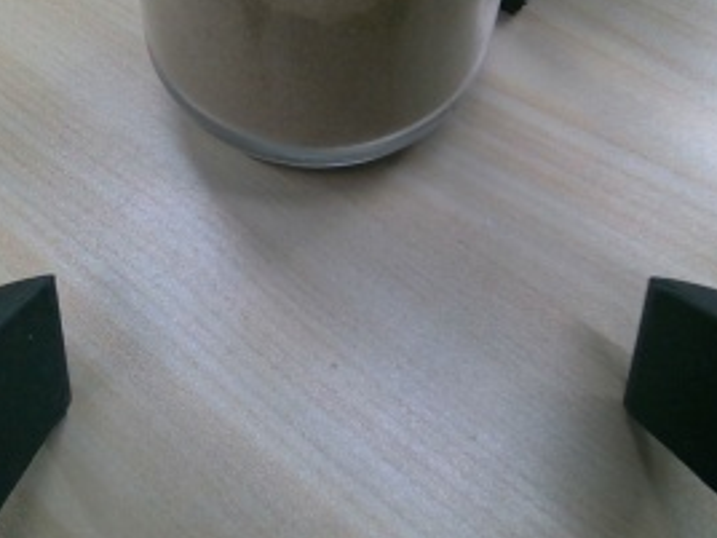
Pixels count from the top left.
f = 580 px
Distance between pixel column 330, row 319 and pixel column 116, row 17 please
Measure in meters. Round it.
0.12

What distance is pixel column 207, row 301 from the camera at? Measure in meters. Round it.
0.14

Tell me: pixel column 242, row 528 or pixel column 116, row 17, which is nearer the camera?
pixel column 242, row 528

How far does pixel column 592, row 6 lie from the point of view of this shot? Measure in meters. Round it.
0.20

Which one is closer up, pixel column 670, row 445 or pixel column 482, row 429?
pixel column 670, row 445

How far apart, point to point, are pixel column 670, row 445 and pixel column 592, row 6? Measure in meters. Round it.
0.16

